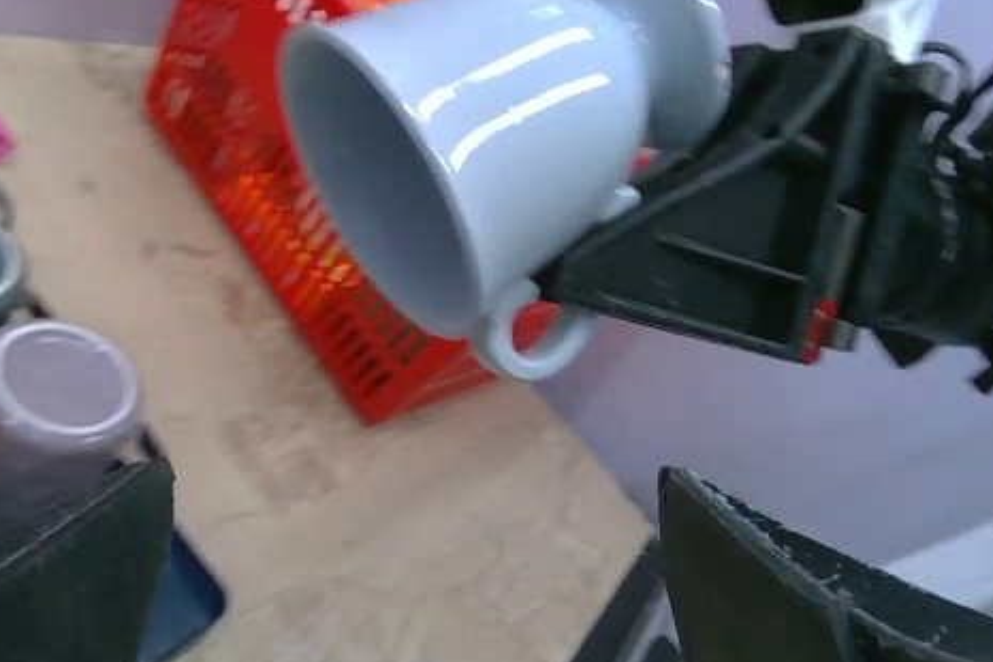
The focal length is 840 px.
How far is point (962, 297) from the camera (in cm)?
29.5
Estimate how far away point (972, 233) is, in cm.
28.8
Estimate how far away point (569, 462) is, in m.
0.836
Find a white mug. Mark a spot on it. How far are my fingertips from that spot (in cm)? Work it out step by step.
Where the fingertips would meet: at (411, 479), depth ≈ 14.8 cm
White mug: at (470, 120), depth ≈ 17.6 cm
Ahead = object depth - fingertip depth = 17.6 - 14.8 = 2.8 cm
Right of the fingertips ≈ 1.1 cm
Down from the fingertips ≈ -7.1 cm
Distance = √(ahead² + right² + down²) = √(2.8² + 1.1² + (-7.1)²) = 7.7 cm
